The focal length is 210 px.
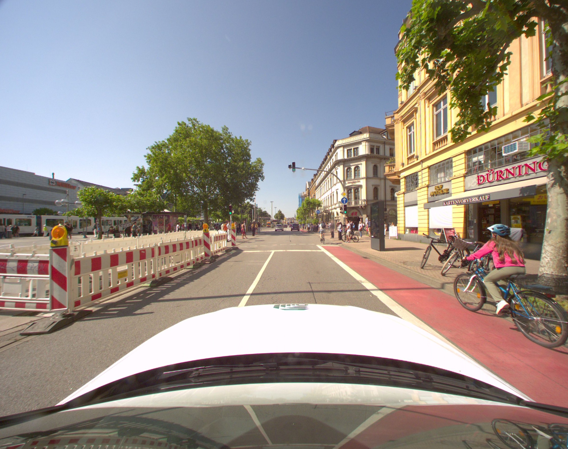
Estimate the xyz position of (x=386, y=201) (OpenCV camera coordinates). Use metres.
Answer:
(17.44, -3.75, 37.49)

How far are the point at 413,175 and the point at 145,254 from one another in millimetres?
18582

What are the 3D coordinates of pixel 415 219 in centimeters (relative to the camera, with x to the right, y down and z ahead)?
(948, -27, 1582)

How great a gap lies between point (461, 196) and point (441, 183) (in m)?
4.16

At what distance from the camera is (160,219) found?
80.0 feet

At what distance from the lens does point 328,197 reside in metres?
49.9

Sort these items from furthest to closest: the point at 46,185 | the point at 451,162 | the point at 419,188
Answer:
the point at 46,185, the point at 419,188, the point at 451,162

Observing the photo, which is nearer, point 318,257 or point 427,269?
point 427,269

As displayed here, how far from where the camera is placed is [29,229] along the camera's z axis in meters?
33.2

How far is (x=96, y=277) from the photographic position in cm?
418

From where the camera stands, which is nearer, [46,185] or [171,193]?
[171,193]

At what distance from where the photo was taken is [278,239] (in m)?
20.4

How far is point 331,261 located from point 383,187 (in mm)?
33548

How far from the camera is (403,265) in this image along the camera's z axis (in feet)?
23.5

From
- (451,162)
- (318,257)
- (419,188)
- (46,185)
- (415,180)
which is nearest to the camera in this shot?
(318,257)

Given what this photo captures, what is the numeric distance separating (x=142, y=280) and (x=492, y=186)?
13808 millimetres

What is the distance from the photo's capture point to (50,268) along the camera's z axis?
3.89 meters

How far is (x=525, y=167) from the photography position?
8.26m

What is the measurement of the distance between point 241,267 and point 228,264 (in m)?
0.79

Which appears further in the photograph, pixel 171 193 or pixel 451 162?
pixel 171 193

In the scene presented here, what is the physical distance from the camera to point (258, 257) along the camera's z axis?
31.5ft

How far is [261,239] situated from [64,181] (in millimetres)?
78841

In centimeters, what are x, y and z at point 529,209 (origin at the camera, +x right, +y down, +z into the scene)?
(1185, -64, 1041)
